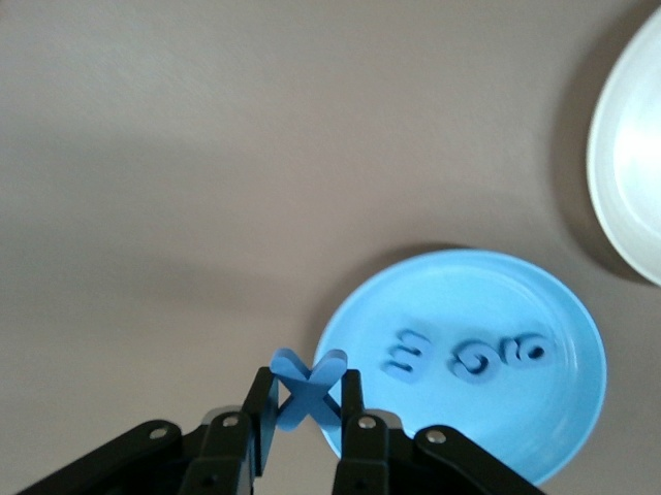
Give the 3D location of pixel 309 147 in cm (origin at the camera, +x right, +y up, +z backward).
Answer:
(-1.6, 6.9, -26.4)

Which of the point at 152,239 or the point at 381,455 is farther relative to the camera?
the point at 152,239

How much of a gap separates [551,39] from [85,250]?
1.123 feet

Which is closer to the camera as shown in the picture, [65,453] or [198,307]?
[198,307]

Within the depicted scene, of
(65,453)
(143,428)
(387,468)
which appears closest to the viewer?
(387,468)

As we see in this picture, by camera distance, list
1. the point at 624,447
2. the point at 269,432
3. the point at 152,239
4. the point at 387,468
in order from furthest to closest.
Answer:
1. the point at 624,447
2. the point at 152,239
3. the point at 269,432
4. the point at 387,468

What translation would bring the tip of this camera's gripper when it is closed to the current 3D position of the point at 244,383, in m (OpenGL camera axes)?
(-0.059, -0.039, -0.144)

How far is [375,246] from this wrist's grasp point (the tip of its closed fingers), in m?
0.137

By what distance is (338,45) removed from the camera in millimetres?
249

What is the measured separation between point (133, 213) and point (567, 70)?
0.986 ft

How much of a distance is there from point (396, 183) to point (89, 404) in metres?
0.298

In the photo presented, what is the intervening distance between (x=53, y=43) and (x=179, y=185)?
4.63 inches

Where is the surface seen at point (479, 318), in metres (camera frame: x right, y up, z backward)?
(0.103, -0.047, -0.282)

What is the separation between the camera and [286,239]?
0.918 feet

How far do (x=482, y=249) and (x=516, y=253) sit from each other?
2.4cm

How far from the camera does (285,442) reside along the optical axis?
320mm

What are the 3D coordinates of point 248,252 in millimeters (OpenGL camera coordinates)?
(-60, 0, -283)

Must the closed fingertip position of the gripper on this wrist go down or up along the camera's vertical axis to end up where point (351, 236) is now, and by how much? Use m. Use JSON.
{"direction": "up", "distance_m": 0.073}

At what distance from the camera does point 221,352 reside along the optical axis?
303mm

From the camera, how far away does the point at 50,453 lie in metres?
0.334

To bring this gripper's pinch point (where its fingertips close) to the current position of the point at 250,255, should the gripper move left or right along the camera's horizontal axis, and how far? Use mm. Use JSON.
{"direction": "left", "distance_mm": 49}

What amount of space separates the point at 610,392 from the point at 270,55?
340mm

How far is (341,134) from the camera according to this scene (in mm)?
261

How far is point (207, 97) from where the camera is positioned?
260mm

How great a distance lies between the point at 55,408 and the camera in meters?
0.323

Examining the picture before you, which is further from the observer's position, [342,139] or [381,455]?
[342,139]

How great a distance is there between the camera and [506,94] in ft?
0.822
